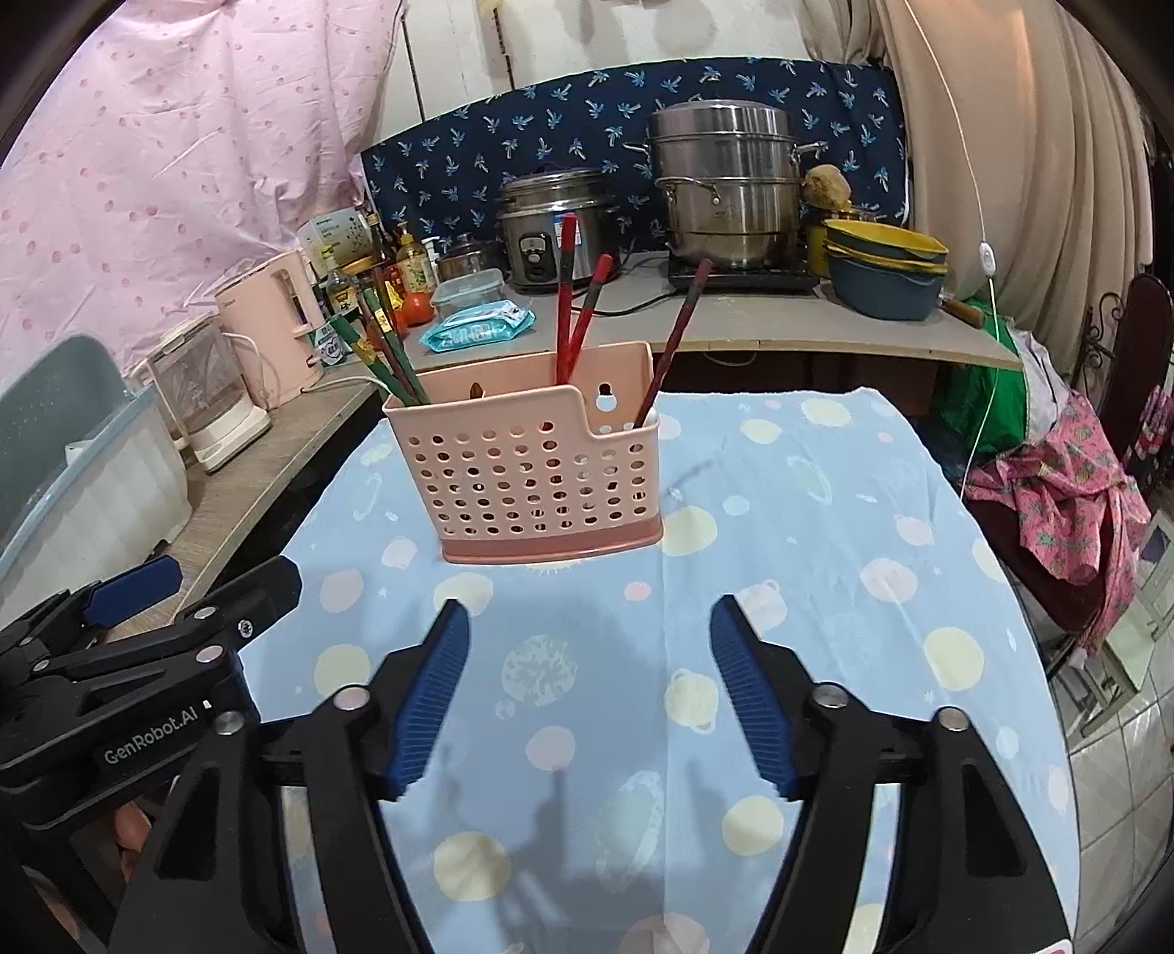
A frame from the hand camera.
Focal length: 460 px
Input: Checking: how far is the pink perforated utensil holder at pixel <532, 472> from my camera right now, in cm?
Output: The depth is 31.2 cm.
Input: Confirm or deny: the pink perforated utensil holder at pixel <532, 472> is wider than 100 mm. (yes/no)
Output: yes
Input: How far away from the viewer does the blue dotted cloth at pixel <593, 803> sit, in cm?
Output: That's 21.3 cm.
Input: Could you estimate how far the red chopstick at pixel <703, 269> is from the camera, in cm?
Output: 28.7 cm from the camera.
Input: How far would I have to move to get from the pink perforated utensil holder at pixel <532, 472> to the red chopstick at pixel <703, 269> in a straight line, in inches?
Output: About 7.4 in apart.
